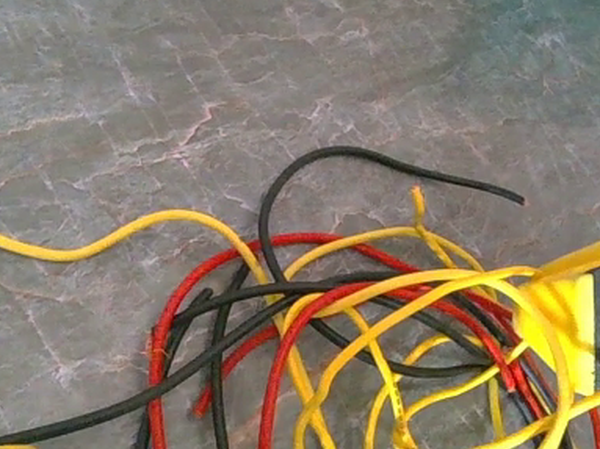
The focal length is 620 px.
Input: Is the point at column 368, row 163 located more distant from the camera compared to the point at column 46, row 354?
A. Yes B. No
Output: A
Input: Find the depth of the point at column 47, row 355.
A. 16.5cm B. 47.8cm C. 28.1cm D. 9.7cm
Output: A
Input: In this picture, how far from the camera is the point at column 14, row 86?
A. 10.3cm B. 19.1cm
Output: B
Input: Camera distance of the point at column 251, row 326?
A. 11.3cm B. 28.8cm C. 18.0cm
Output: C
